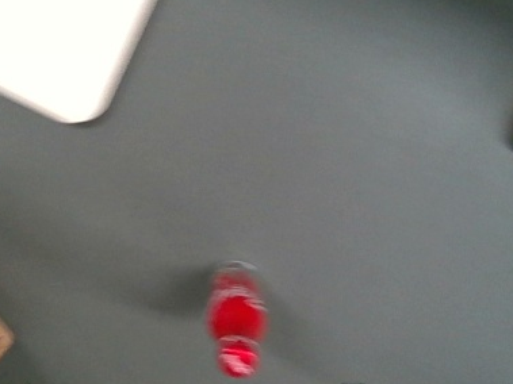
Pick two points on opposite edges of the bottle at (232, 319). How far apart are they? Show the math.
Actual size ≈ 5.3 cm
Edge pixels: (207, 319), (265, 319)
Size in the image = 265 − 207 = 58 px
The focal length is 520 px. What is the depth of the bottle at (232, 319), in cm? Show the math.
Distance from the camera = focal length × actual size ÷ size in the image = 520 × 5.3 ÷ 58 = 47.5 cm
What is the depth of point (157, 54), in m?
0.54
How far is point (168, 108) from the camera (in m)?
0.55
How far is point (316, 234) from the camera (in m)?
0.58
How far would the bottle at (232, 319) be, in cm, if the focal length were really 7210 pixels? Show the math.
Distance from the camera = focal length × actual size ÷ size in the image = 7210 × 5.3 ÷ 58 = 658.8 cm
